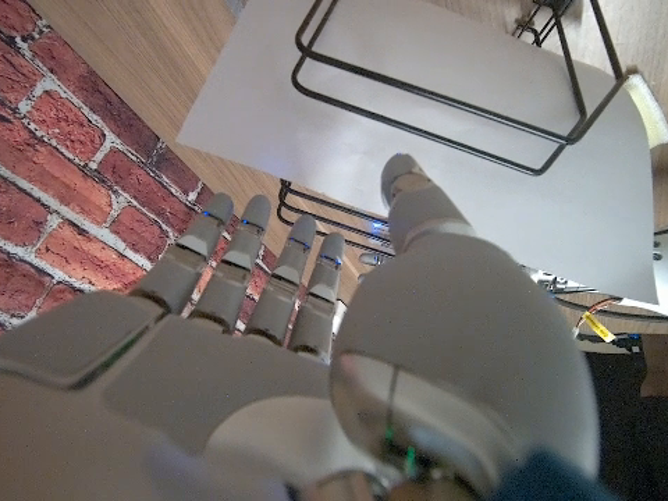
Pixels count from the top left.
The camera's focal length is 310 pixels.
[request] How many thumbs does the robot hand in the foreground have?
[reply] The robot hand has one thumb.
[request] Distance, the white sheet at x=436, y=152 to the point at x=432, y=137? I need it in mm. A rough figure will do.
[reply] 16 mm
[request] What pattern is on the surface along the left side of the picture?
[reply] Red bricks with pale mortar lines
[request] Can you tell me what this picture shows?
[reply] A grey robotic hand reaches out near a large white sheet and black wire frames, with a red brick pattern on the left and wood-grain surfaces around it.
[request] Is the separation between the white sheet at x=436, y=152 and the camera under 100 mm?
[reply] no
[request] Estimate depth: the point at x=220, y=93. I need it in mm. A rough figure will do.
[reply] 178 mm
